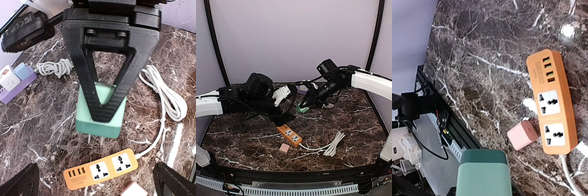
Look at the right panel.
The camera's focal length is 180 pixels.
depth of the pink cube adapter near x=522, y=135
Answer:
Somewhere near 30.0 cm.
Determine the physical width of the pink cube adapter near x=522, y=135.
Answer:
It measures about 5.0 cm.
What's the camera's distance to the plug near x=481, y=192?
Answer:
About 7.2 cm from the camera.
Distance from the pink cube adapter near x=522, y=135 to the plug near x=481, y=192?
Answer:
Best guess: 23.9 cm.
